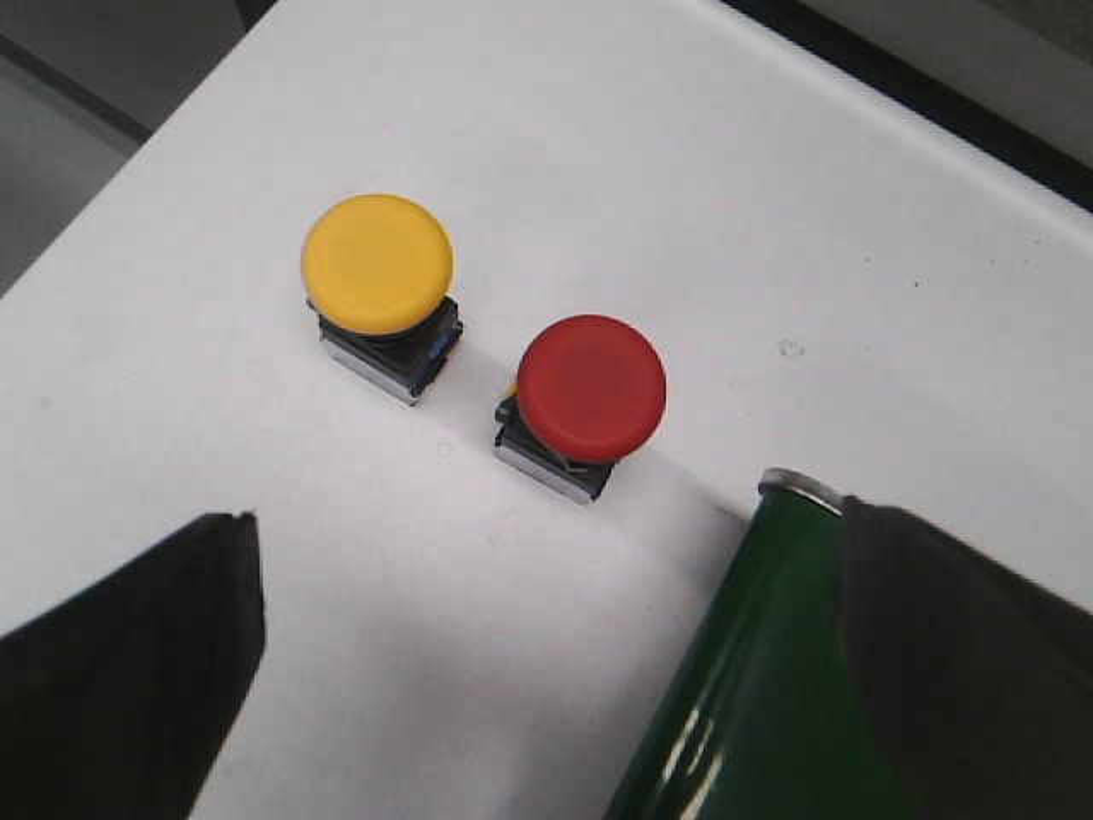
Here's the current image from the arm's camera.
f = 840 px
is the red-capped button at (590, 376) left or right of the yellow-capped button at (378, 251) in this picture? -> Right.
Is the yellow-capped button at (378, 251) narrow enough for the robot's fingers, which open to 8 centimeters? Answer yes or no. -> Yes.
When the yellow-capped button at (378, 251) is moved to the red-capped button at (590, 376), is the motion up or down in the image? -> Down.
width of the red-capped button at (590, 376) more than 5.4 centimeters? Answer yes or no. -> No.
